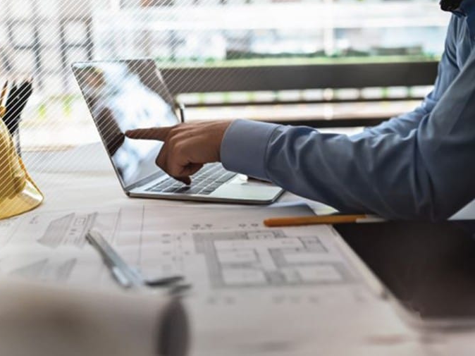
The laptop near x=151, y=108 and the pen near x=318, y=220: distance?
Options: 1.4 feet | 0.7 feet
1.4 feet
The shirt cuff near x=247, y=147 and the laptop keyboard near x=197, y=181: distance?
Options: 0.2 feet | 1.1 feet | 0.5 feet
0.5 feet
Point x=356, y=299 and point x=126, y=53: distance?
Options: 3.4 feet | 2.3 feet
2.3 feet
